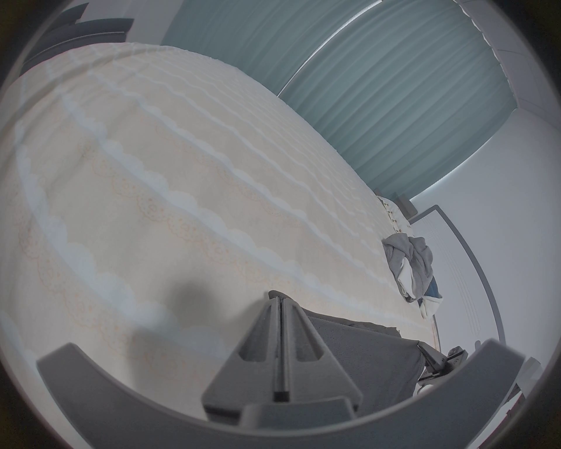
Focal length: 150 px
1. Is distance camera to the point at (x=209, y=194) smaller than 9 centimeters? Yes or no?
no
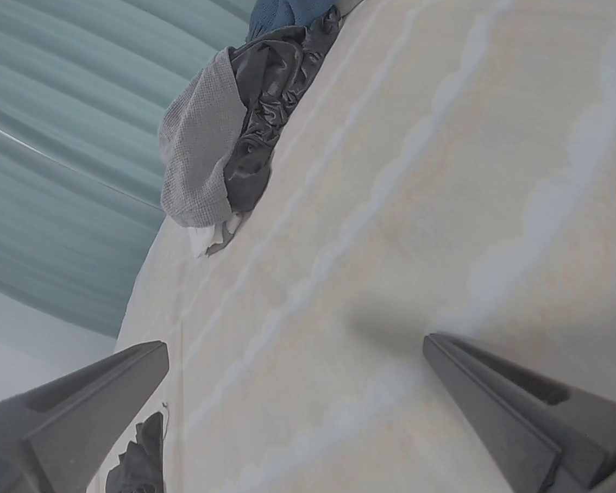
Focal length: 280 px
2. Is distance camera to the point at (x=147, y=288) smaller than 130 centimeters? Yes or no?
yes
